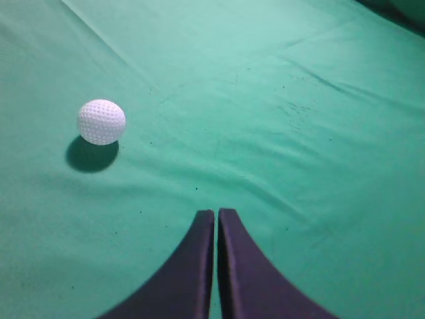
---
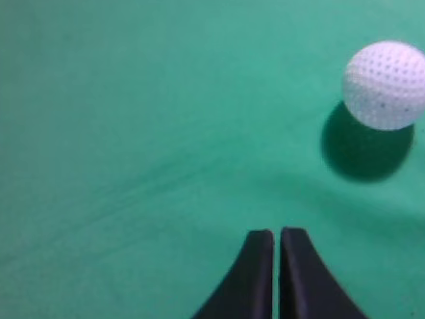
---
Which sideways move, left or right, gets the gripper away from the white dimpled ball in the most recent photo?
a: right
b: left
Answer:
b
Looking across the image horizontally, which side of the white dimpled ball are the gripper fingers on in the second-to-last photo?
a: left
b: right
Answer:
b
